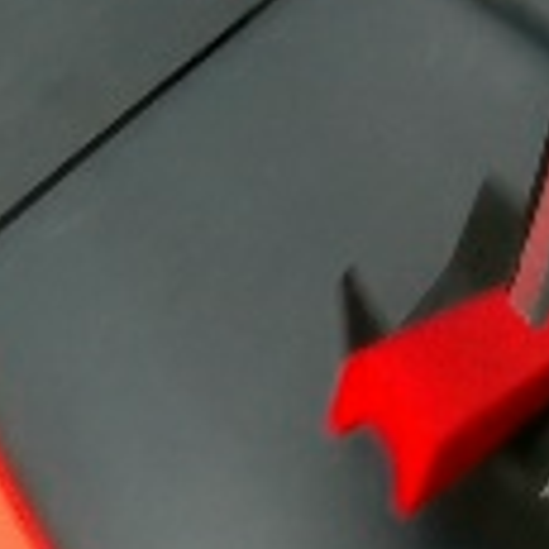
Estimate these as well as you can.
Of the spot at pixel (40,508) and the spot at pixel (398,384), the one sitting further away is the spot at pixel (40,508).
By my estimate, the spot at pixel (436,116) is 451 millimeters from the camera.
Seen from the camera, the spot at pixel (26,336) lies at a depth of 417 millimeters.
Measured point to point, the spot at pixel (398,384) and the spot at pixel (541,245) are 129 millimeters apart.
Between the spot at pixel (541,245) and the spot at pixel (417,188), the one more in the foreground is the spot at pixel (541,245).
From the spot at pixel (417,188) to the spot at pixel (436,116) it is 46 millimeters.
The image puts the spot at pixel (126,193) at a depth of 456 millimeters.
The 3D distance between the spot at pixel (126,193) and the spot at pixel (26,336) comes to 87 millimeters.
